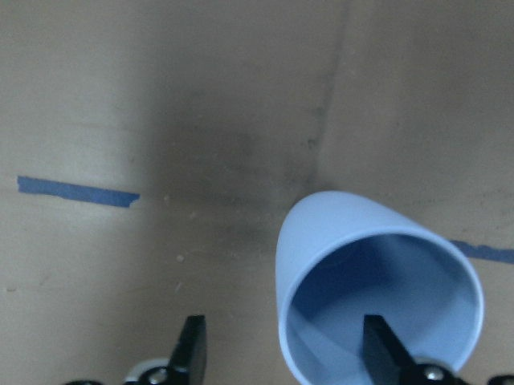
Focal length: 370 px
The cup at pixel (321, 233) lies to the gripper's right.
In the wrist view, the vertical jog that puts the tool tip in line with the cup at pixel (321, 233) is 0.043 m up.
